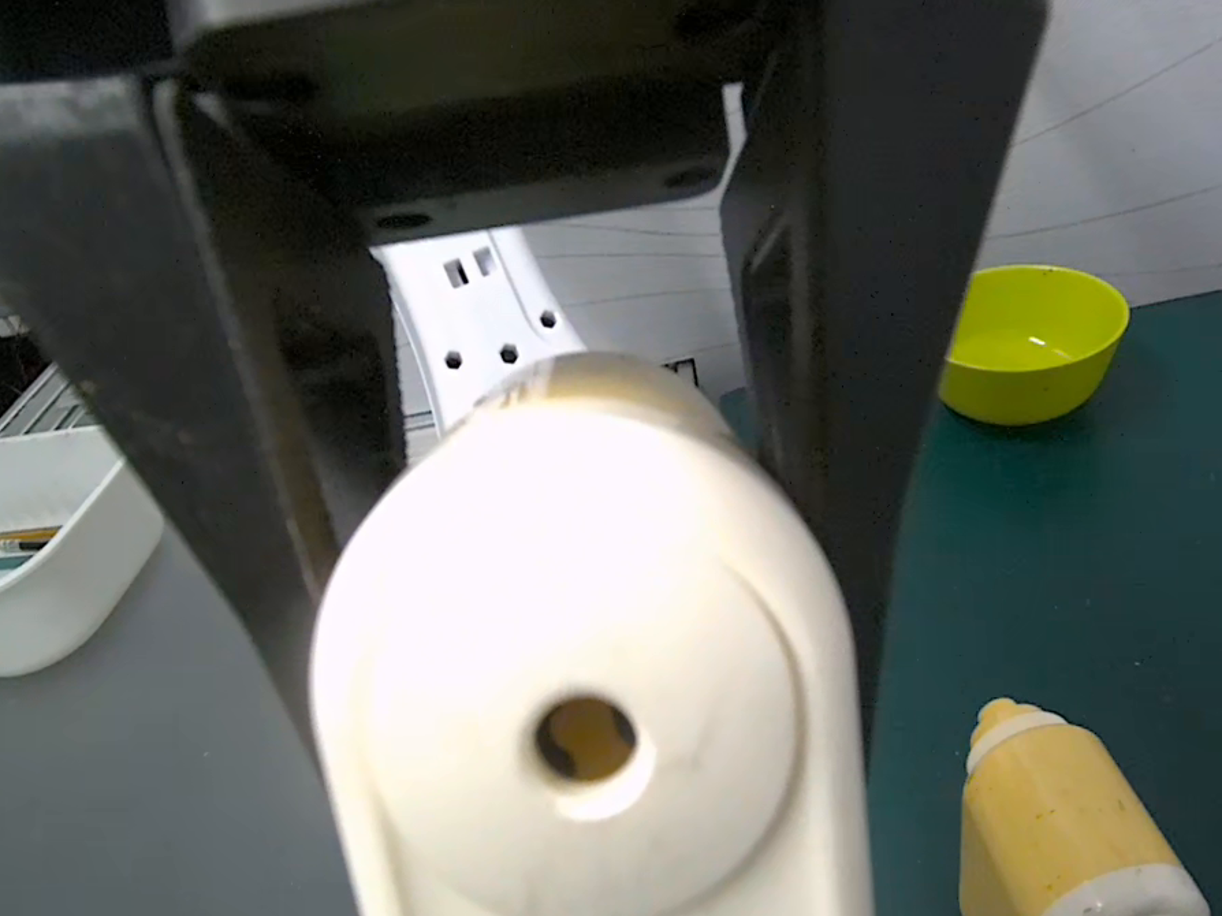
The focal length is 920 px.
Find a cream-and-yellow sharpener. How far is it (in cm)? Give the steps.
Pixel: (587, 648)
Edge pixels: (346, 855), (862, 775)
Size in pixels = √((862 − 346)² + (855 − 775)²) = 522 px
Real size ≈ 4.3 cm
Distance from the camera = focal length × real size ÷ size in pixels = 920 × 4.3 ÷ 522 = 7.6 cm
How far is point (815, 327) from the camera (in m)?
0.09
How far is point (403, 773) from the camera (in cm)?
7.2
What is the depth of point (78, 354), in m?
0.08
